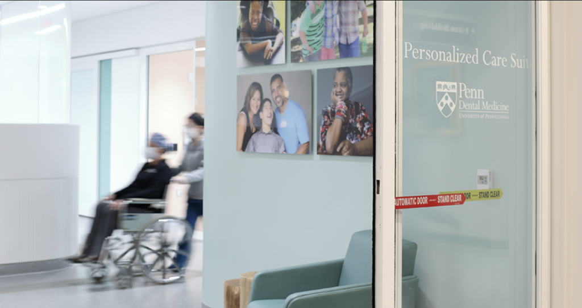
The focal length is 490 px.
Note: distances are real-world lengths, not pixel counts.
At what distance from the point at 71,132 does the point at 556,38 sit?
4.56 metres

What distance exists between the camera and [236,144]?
3.79m

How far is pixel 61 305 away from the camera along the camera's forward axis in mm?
4059

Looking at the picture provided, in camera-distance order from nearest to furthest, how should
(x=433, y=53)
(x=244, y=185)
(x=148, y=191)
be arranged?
(x=433, y=53)
(x=244, y=185)
(x=148, y=191)

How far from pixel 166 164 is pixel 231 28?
5.30ft

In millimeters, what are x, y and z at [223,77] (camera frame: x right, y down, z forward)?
(-531, -595, 3869)

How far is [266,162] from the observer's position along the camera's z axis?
3602mm

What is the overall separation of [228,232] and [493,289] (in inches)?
83.8

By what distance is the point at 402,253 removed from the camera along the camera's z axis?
6.63 feet

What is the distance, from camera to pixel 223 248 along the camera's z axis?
12.9 feet

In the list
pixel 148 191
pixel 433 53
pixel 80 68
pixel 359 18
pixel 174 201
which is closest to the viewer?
pixel 433 53

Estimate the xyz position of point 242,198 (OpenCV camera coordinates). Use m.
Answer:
(-0.37, 0.34, 3.78)

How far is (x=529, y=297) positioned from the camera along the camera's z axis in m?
2.36

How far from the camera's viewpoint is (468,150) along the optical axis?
87.7 inches

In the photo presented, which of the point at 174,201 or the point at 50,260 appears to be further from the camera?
the point at 174,201

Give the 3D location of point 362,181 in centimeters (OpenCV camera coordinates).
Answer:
(44, 17, 305)

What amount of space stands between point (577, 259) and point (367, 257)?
1.01 meters

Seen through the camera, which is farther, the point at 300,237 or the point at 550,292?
the point at 300,237

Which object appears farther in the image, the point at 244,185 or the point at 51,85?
the point at 51,85

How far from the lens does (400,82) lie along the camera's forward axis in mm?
1998

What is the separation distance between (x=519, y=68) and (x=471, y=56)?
295mm

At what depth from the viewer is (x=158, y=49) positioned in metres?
6.95

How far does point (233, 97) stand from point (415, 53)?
1997 mm
